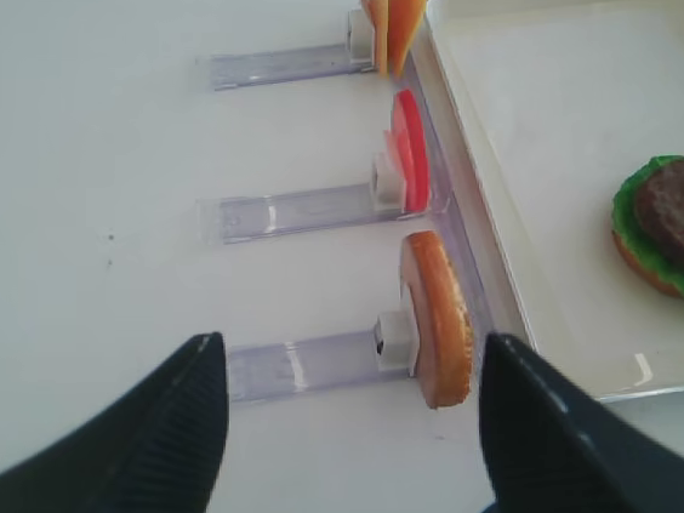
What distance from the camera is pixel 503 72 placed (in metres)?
0.489

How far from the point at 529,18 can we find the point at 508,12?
0.019m

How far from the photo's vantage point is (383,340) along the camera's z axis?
1.130ft

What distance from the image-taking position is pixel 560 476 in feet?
0.269

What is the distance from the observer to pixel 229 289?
0.400m

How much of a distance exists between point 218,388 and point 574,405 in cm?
6.3

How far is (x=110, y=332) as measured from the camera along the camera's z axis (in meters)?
0.386

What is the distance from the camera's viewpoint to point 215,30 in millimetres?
520

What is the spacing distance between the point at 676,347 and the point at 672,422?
0.048m

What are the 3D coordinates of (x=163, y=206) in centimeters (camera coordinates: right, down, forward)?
(-13.0, -3.6, 43.2)

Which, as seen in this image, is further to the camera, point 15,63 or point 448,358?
point 15,63

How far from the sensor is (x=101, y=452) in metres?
0.077

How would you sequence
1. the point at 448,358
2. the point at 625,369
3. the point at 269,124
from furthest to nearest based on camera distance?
the point at 269,124
the point at 625,369
the point at 448,358

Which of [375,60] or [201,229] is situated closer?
[201,229]

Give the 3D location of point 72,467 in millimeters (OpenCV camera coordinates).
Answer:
(-32, 25, 74)

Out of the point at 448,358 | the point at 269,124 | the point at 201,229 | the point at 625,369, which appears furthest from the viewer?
the point at 269,124

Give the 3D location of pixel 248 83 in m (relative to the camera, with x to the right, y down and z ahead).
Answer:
(-0.078, -0.145, 0.489)

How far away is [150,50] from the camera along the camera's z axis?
510mm

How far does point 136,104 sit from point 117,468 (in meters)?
0.455

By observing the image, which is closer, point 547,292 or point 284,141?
point 547,292

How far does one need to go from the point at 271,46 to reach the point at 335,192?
164 millimetres

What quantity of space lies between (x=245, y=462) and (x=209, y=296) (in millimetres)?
108

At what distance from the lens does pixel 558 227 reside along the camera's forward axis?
1.372 feet
